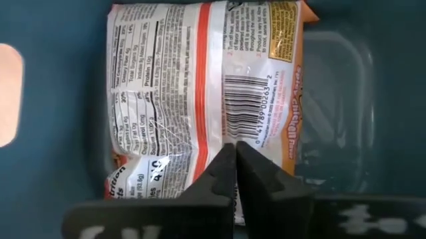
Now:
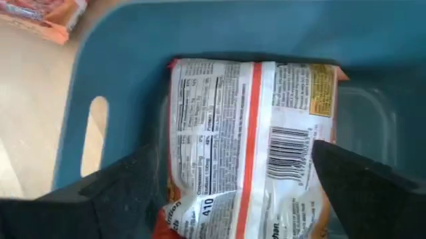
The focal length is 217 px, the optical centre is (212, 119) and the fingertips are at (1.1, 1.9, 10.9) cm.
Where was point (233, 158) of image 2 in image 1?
[181, 118]
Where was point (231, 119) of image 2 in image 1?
[174, 70]
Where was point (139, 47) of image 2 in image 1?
out of view
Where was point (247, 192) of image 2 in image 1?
[203, 152]
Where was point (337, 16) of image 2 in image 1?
out of view
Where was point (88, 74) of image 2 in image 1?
out of view
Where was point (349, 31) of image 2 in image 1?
out of view
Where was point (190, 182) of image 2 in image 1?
[133, 144]
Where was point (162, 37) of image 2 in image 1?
out of view
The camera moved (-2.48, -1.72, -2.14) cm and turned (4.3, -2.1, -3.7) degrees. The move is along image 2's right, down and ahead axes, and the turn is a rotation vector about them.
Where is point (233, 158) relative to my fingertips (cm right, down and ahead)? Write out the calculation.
Same point in image 1: (181, 118)
Lens distortion: small
With the camera's turn undone = (181, 118) rotated by (-4.3, 2.1, 3.7) degrees = (189, 133)
Disparity in x = 189 - 233 = -44 px
Pixels from centre = 189 - 212 = -23 px
Depth = (focal length * move right - pixels from centre * move ahead) / disparity = (217 * (-2.48) - (-23) * (-2.14)) / (-44) = (-538.16 - 49.22) / (-44) = -587.38 / (-44) = 13.3 cm
Right of the camera = (x - centre x) * depth / focal length = (233 - 212) * 13.3 / 217 = 1.3 cm
Down from the camera = (y - centre y) * depth / focal length = (158 - 119) * 13.3 / 217 = 2.4 cm
From the fingertips = (right, down, depth) - fingertips = (1.3, 2.4, 13.3) - (1.1, 1.9, 10.9) = (0.2, 0.5, 2.4) cm
Between the fingers? no
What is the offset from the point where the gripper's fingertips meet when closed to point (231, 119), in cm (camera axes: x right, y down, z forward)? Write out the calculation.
Same point in image 1: (174, 70)
Lens distortion: small
With the camera's turn undone = (174, 70) rotated by (-4.3, 2.1, 3.7) degrees = (185, 85)
Disparity in x = 185 - 231 = -46 px
Pixels from centre = 185 - 212 = -27 px
Depth = (focal length * move right - pixels from centre * move ahead) / disparity = (217 * (-2.48) - (-27) * (-2.14)) / (-46) = (-538.16 - 57.78) / (-46) = -595.94 / (-46) = 13.0 cm
Right of the camera = (x - centre x) * depth / focal length = (231 - 212) * 13.0 / 217 = 1.1 cm
Down from the camera = (y - centre y) * depth / focal length = (119 - 119) * 13.0 / 217 = 0.0 cm
From the fingertips = (right, down, depth) - fingertips = (1.1, 0.0, 13.0) - (1.1, 1.9, 10.9) = (0.0, -1.9, 2.1) cm
Between the fingers? no
